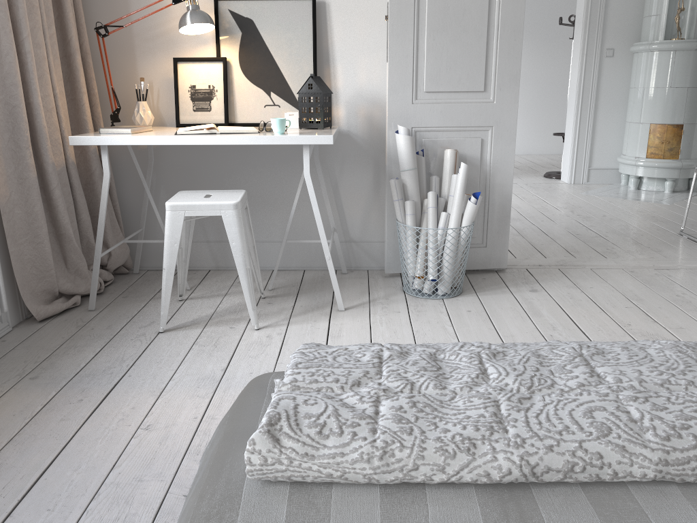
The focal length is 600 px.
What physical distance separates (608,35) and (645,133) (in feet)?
3.43

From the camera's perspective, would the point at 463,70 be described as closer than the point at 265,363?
No

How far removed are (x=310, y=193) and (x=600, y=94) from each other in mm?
4504

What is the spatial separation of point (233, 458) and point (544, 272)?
9.12ft

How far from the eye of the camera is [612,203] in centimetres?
515

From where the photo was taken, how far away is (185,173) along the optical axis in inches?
126

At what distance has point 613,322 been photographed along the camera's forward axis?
8.41 ft

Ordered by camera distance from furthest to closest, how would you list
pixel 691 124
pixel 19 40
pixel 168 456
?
1. pixel 691 124
2. pixel 19 40
3. pixel 168 456

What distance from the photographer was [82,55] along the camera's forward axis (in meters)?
2.94

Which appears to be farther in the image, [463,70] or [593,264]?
[593,264]

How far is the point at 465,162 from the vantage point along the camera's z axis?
3.06m

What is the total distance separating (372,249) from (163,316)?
1.25 metres

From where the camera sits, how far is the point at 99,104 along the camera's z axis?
9.89ft

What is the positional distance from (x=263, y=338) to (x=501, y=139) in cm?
158

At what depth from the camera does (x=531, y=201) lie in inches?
206

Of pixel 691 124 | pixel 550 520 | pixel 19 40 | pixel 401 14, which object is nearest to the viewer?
pixel 550 520

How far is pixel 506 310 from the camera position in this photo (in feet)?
8.88

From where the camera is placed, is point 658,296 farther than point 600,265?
No

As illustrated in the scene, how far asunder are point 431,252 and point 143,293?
4.62 ft

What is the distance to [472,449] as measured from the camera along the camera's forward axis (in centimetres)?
65

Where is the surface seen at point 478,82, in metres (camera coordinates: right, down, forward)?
(0.64, -0.87, 2.96)

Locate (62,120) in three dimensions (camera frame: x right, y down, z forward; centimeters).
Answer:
(-127, -62, 269)

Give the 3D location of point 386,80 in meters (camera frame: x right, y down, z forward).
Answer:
(0.19, -0.87, 2.92)
